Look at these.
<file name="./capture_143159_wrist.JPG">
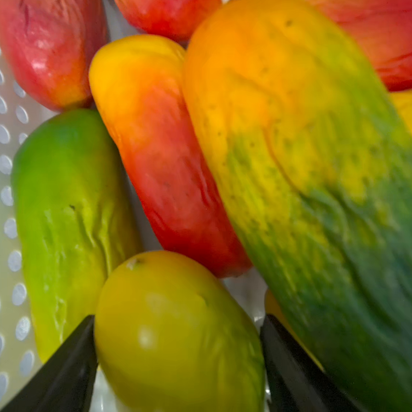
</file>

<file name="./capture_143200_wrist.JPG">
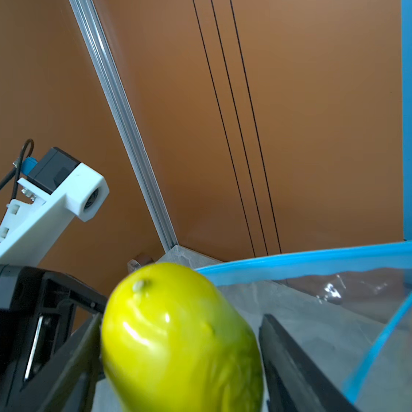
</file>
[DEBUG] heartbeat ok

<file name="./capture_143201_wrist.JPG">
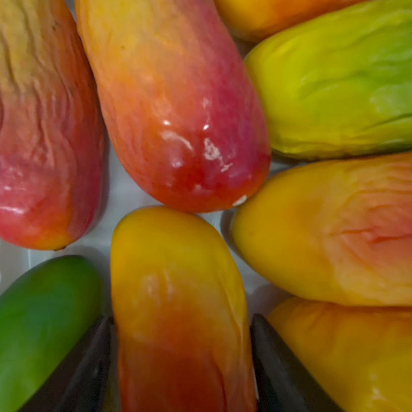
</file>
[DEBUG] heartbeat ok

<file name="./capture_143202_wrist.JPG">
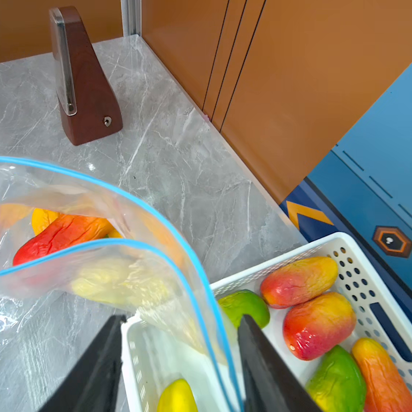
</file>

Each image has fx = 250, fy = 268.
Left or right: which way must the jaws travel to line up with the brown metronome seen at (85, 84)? My answer: left.
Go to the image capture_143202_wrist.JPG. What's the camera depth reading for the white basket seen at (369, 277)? Roughly 33.8 cm from the viewpoint.
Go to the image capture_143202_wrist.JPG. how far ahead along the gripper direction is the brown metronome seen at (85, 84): 37.2 cm ahead.
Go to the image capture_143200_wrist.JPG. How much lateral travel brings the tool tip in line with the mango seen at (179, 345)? Around 0.1 cm to the left.
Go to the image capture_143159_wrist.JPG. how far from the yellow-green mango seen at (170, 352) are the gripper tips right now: Looks like 2.9 cm.
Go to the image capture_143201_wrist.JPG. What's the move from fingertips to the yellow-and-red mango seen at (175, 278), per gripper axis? 0.2 cm to the left, 2.8 cm up and 0.4 cm back in the hand's frame.
